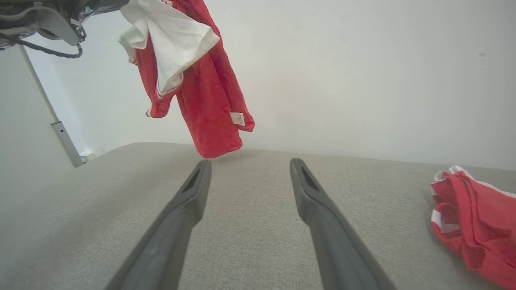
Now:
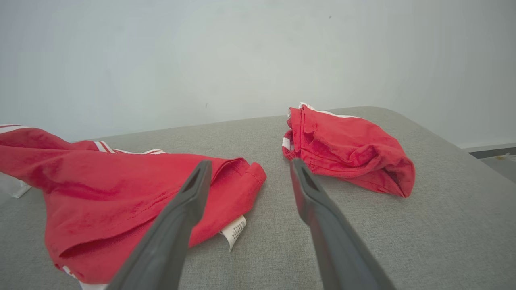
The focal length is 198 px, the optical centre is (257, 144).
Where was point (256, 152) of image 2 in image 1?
[391, 217]
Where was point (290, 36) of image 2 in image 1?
[422, 70]
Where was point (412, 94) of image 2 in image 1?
out of view
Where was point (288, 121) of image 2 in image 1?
[439, 188]
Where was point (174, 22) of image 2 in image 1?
[294, 46]
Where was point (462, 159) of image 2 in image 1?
out of view
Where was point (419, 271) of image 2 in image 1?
out of view
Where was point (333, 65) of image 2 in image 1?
[471, 110]
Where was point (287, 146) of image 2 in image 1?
[438, 223]
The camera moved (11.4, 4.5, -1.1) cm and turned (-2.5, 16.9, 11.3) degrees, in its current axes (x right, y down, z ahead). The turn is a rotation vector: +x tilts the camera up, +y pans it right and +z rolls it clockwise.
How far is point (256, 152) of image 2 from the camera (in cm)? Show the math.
In image 1: (391, 217)
Lens distortion: small
Corrected for the turn = (391, 217) rotated by (2.5, -16.9, -11.3) degrees = (326, 180)
Shift in x = 326 - 256 = 70 px
Pixels from centre = 326 - 257 = 69 px
Depth = (focal length · move right - pixels from centre · move ahead) / shift = (198 · 11.4 - 69 · (-1.1)) / 70 = (2257.2 - (-75.9)) / 70 = 2333.1 / 70 = 33.3 cm
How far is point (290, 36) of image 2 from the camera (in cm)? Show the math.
In image 1: (422, 70)
Lens distortion: too large to triangulate
Depth ≈ 55.3 cm
